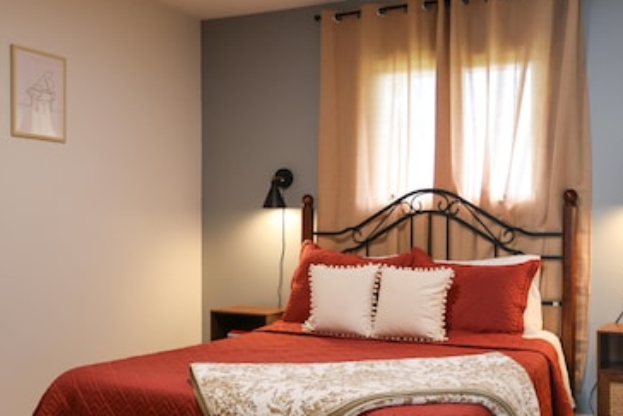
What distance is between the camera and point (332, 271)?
12.9ft

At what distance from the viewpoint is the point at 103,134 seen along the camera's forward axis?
14.9ft

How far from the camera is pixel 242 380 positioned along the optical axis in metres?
2.54

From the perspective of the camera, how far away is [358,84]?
4.67 meters

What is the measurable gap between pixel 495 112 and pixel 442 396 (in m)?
2.31

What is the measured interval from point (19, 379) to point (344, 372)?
206 cm

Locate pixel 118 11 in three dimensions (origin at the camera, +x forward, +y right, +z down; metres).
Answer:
(4.66, -1.15, -1.18)

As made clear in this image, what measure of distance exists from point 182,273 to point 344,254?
1.31 m

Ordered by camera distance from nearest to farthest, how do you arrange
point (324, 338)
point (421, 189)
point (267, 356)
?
point (267, 356), point (324, 338), point (421, 189)

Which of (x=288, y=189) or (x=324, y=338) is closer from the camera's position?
(x=324, y=338)

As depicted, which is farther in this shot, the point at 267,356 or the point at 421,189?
the point at 421,189

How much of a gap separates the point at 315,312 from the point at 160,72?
2.06m

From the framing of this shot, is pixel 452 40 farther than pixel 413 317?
Yes

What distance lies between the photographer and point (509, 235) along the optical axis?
13.8 feet

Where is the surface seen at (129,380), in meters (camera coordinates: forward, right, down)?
(2.70, -0.65, 0.62)

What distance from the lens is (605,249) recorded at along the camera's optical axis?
399cm

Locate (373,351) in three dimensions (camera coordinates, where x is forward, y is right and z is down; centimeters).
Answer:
(331, 28, 64)

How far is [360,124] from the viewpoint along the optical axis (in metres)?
4.67

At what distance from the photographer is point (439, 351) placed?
3279 mm

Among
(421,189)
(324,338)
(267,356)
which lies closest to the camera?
(267,356)

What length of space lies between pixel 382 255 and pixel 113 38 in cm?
207

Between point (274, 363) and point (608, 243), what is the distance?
2.05 m

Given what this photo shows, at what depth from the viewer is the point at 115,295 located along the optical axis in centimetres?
456
